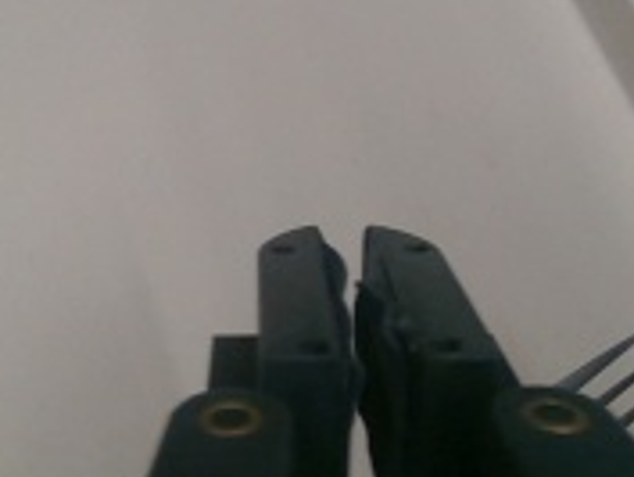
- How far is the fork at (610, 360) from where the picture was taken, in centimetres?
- In this image, the depth of the fork at (610, 360) is roughly 17.6 cm.
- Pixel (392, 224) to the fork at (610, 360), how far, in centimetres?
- Taking depth into account, pixel (392, 224) and the fork at (610, 360) are 5.7 cm apart.
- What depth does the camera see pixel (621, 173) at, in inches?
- In camera coordinates, pixel (621, 173) has a depth of 7.6 in.
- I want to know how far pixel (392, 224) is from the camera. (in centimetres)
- Measured from the camera, pixel (392, 224) is 18.3 cm away.
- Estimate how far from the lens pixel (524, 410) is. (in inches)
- Pixel (524, 410) lies at roughly 2.8 in from the camera.
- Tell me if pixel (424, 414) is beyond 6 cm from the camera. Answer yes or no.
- yes
